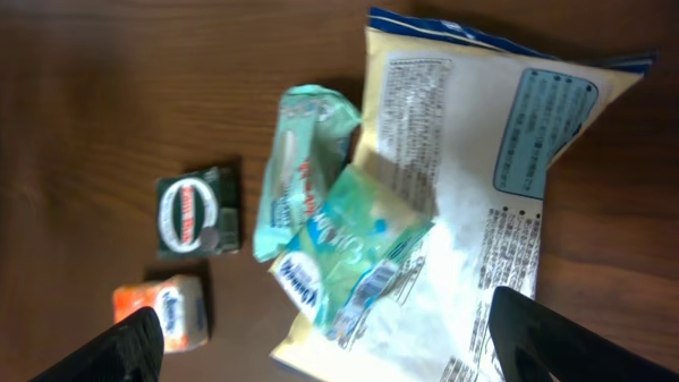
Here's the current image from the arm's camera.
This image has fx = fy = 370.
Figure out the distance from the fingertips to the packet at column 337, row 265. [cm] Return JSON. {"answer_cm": 7.7}
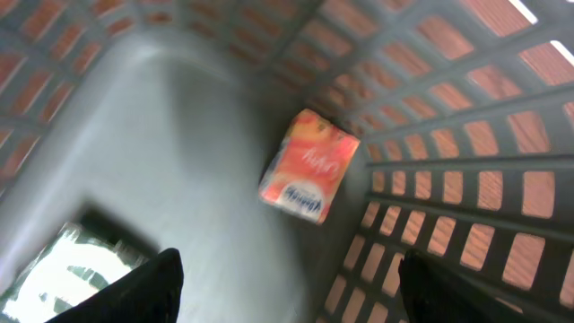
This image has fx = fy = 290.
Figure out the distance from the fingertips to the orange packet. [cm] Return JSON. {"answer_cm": 12.5}
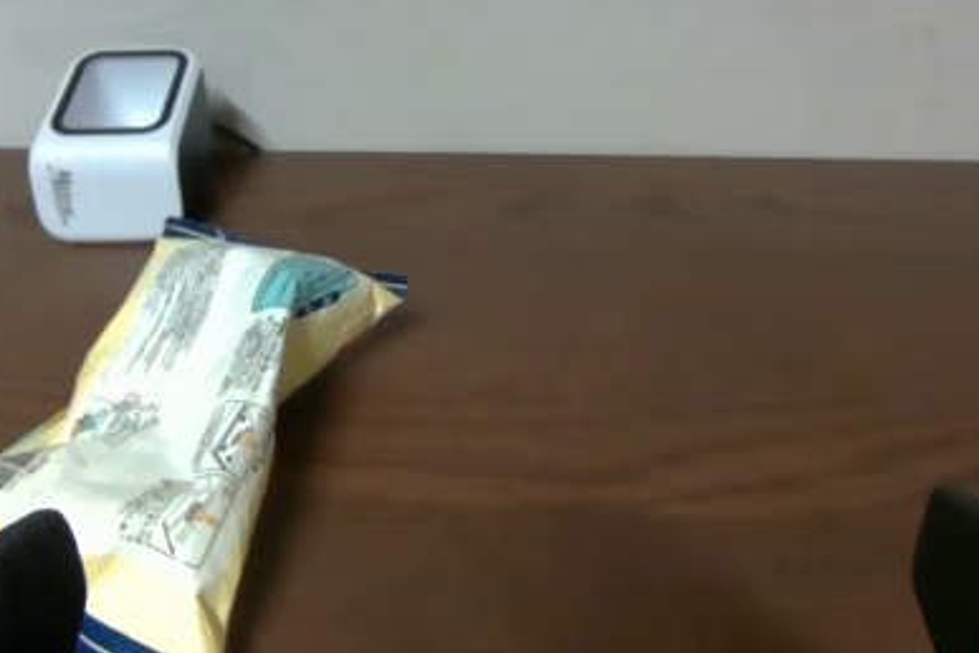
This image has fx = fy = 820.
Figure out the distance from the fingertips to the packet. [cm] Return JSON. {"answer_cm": 25.4}
